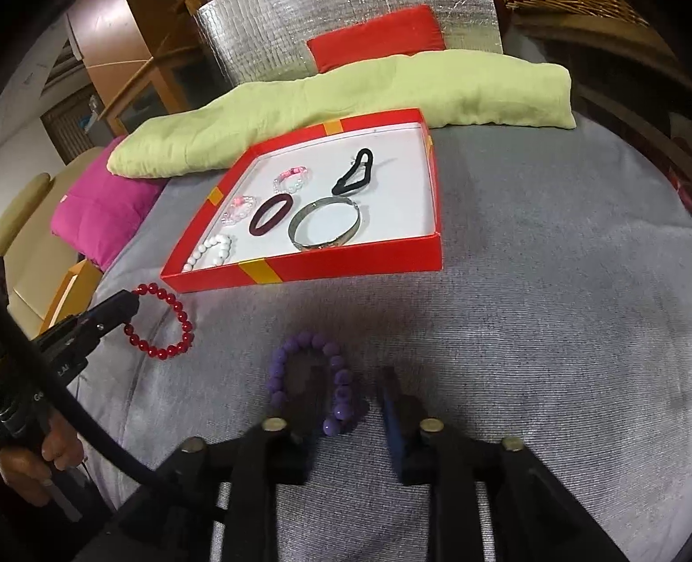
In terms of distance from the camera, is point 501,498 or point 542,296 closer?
point 501,498

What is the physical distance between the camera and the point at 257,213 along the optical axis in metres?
0.27

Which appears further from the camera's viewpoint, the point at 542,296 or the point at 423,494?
the point at 542,296

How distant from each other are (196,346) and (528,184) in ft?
1.07

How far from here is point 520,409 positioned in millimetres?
101

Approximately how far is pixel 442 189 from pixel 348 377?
18.3 cm

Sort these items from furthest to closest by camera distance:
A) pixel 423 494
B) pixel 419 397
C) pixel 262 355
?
pixel 262 355, pixel 419 397, pixel 423 494

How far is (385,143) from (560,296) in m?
0.26

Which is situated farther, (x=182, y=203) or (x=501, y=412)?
(x=182, y=203)

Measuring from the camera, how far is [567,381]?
9.9 cm

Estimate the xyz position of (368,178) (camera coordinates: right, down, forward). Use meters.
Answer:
(0.021, -0.098, 0.247)

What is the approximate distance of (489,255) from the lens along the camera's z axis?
0.17m

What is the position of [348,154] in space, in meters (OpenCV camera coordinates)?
(0.003, -0.155, 0.307)

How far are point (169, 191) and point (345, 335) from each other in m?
0.55

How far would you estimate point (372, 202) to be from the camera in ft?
0.75

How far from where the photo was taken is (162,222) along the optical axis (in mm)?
402

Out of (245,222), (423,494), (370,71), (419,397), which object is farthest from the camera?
(370,71)

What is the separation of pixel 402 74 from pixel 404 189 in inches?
10.81

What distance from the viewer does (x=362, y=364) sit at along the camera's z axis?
0.14 meters

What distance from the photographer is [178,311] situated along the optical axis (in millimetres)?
203

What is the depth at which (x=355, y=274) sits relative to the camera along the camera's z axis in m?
0.18

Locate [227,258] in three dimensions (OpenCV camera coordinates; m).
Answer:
(-0.116, -0.023, 0.250)

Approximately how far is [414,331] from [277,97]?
41.3 centimetres
